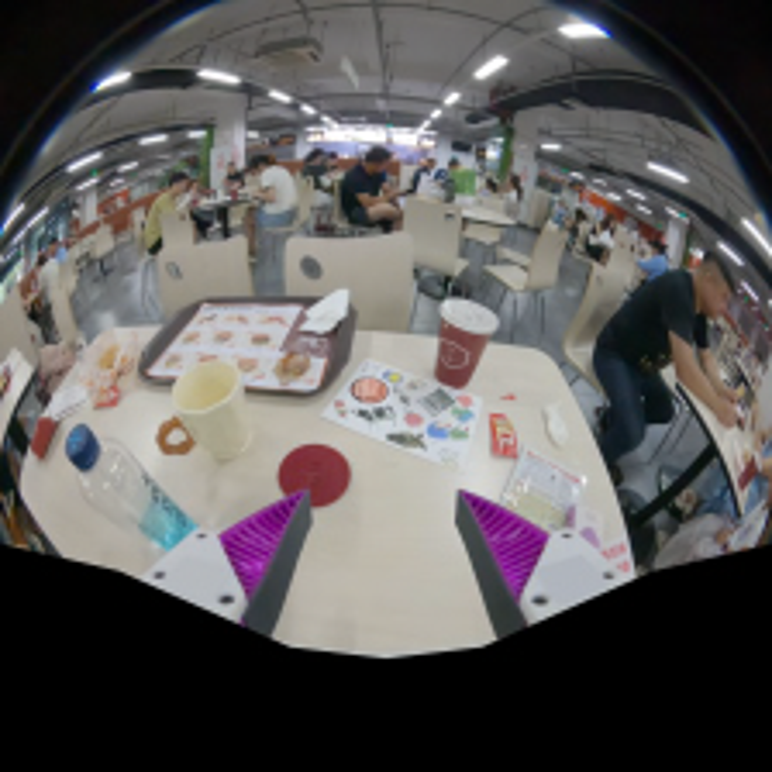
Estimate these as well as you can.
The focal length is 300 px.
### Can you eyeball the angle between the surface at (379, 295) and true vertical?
10 degrees

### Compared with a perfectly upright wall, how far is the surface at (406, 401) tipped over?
88 degrees

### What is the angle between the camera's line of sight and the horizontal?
44 degrees

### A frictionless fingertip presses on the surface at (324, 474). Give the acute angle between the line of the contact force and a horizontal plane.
89 degrees

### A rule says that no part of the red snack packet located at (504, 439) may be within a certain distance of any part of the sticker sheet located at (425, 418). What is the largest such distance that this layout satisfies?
1.6 cm

